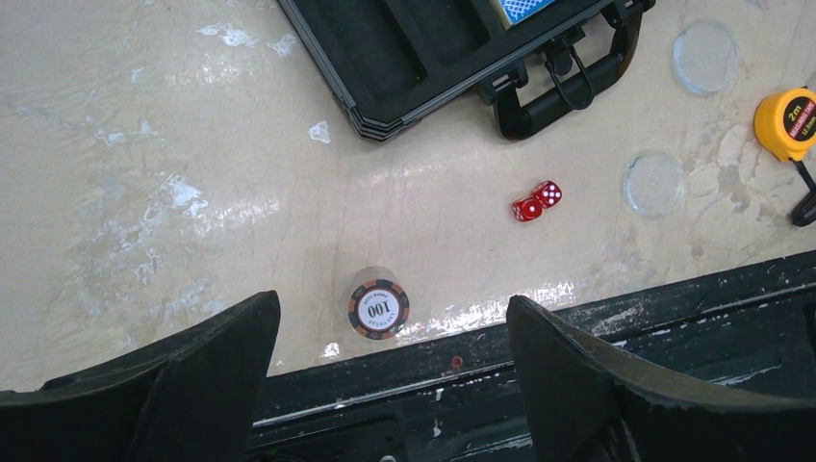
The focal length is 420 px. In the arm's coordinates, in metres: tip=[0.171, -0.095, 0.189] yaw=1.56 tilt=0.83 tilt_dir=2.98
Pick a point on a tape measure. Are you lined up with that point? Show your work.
Tape measure: at (786, 113)
Going straight down, the gripper lands at: (365, 258)
Offset right in the image ≈ 0.376 m
Offset up in the image ≈ 0.128 m
Image right, in the arm's axes = (cos(yaw), sin(yaw)) = (cos(1.56), sin(1.56)) = (0.011, 1.000)
Image up, in the arm's axes = (-sin(yaw), cos(yaw)) = (-1.000, 0.011)
Move = offset right * image right + offset up * image up = 0.376 * (0.011, 1.000) + 0.128 * (-1.000, 0.011) = (-0.124, 0.377) m
Target = tip + move = (0.171, -0.095) + (-0.124, 0.377) = (0.047, 0.282) m
Length of the move = sqrt((-0.124)^2 + 0.377^2) = 0.397 m
Lined up (within 0.02 m)? 0.397 >= 0.02, so no
